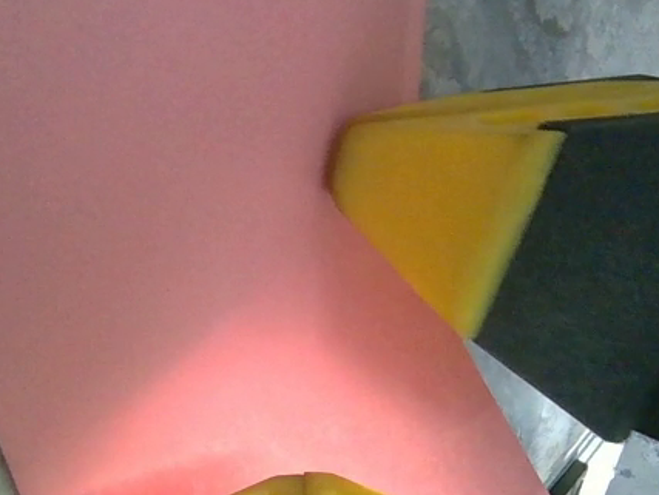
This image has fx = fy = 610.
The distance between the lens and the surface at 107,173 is 0.080 m.
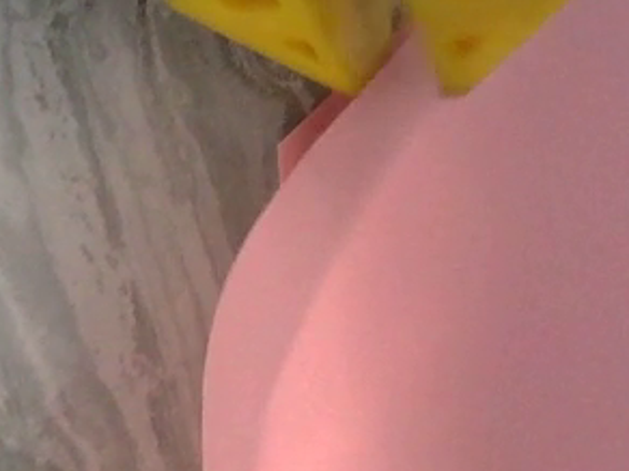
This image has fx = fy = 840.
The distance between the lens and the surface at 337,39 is 0.127 m.
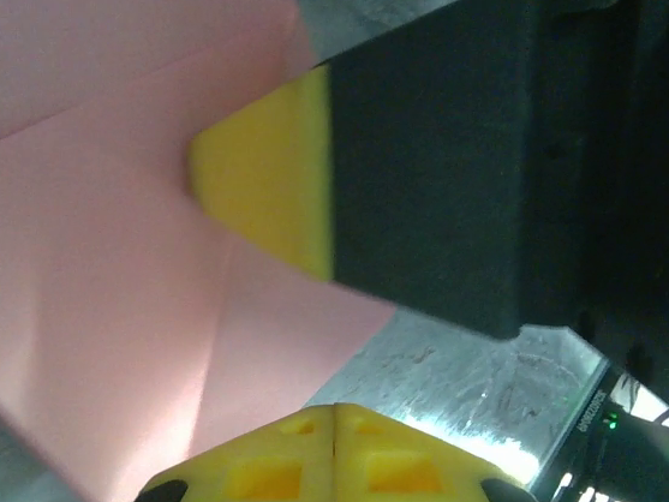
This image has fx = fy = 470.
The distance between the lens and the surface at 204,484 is 0.062 m.
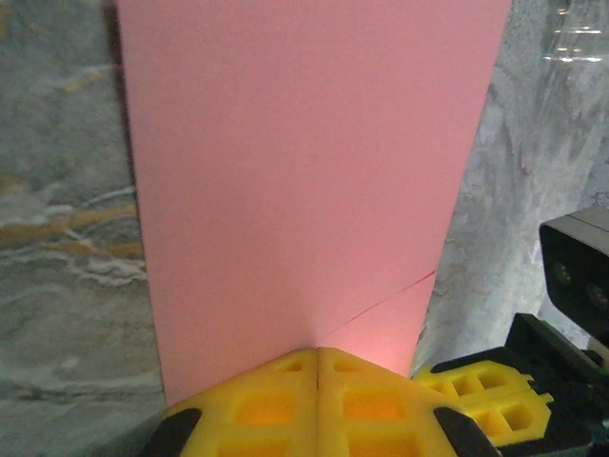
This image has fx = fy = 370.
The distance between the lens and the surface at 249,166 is 0.061 m.
